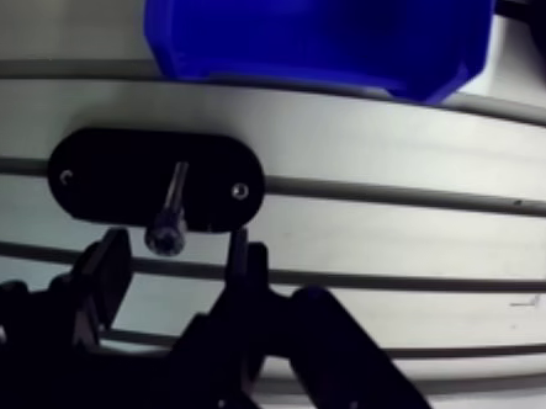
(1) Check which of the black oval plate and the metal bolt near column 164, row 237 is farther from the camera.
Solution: The black oval plate.
